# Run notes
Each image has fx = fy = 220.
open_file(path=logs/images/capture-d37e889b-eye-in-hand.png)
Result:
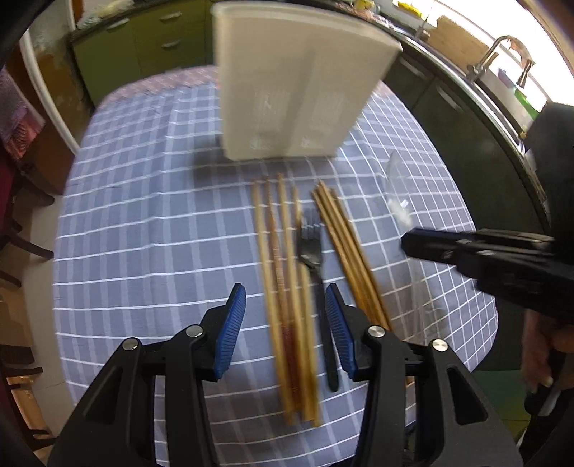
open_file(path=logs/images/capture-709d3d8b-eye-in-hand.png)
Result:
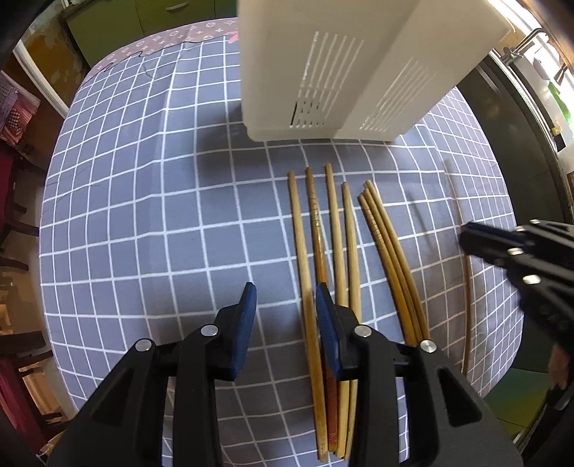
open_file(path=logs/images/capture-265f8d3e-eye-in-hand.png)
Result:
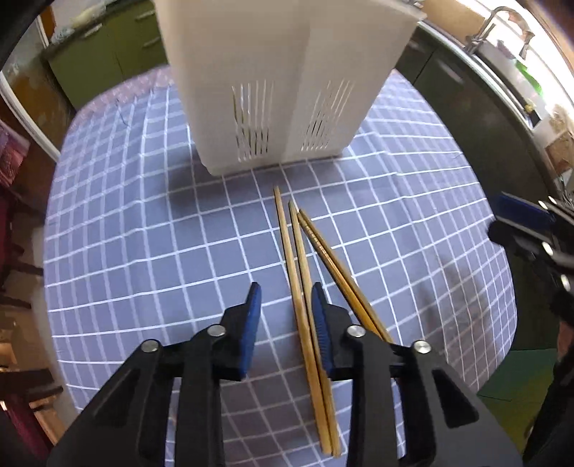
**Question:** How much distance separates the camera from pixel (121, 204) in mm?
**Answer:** Around 169 millimetres

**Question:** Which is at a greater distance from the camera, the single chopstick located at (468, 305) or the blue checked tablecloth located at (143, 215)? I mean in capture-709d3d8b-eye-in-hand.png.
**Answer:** The single chopstick

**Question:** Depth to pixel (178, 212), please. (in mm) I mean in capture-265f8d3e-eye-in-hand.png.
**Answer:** Around 173 millimetres

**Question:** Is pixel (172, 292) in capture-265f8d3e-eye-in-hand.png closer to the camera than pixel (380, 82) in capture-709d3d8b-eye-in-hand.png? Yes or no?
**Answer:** No

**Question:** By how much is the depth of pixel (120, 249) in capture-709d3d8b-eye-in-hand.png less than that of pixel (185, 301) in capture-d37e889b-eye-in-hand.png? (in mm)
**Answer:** 69 millimetres

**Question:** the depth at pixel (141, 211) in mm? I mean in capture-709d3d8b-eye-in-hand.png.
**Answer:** Around 135 millimetres

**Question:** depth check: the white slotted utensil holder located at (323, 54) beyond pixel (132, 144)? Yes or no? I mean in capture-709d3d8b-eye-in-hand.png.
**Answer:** No

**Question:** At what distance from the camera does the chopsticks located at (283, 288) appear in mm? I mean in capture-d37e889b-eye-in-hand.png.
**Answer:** Around 220 millimetres

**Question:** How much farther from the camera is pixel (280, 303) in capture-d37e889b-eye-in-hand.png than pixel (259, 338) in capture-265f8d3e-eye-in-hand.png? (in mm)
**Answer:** 62 millimetres

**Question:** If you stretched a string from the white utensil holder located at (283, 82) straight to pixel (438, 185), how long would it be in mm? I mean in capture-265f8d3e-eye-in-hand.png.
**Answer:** Around 226 millimetres

